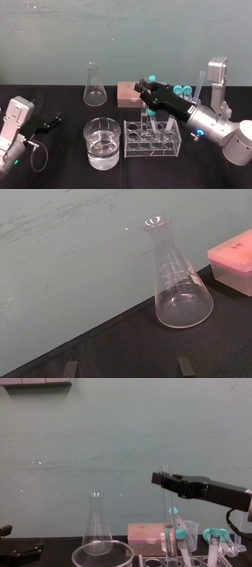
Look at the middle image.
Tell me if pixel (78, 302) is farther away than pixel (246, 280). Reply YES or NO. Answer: YES.
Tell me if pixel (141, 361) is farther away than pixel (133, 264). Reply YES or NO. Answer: NO.
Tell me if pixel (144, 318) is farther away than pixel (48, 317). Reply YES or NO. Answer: NO.
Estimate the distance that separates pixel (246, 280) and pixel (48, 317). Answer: 46.9cm.
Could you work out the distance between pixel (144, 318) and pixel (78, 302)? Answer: 28.2cm.
